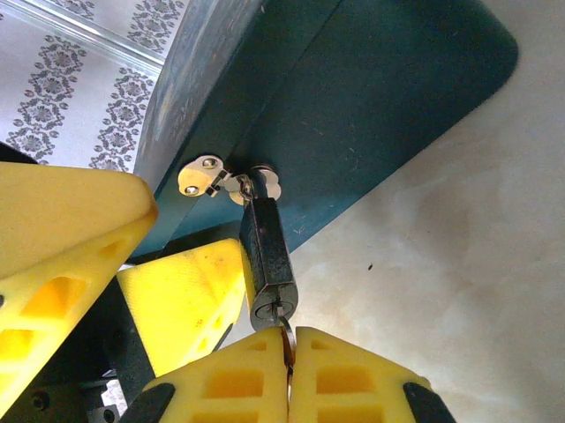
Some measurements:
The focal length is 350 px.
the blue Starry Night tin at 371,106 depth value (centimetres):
9.9
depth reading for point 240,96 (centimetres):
8.8
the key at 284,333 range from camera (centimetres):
8.5
